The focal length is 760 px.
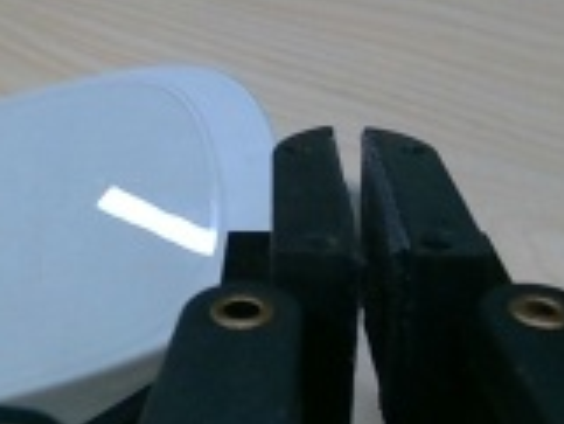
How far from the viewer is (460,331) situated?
7.9cm

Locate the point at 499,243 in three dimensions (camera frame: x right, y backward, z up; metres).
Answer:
(0.076, -0.267, -0.011)

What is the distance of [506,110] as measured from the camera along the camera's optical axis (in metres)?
0.306

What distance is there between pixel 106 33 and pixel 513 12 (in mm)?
195

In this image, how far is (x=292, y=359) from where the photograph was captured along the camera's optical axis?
66mm

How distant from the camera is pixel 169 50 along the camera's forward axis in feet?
1.167

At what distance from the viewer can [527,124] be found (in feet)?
0.981

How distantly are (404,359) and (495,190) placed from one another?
8.32 inches

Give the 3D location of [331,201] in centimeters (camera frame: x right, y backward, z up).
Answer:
(0.6, -9.0, 0.1)

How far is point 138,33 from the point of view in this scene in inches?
14.48

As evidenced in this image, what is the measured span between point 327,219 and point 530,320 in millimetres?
25

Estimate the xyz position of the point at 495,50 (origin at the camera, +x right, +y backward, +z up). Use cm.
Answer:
(9.4, -32.8, 7.1)

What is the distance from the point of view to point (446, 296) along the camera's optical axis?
0.078 metres

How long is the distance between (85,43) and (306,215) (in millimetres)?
309

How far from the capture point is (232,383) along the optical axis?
0.206ft

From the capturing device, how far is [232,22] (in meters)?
0.364
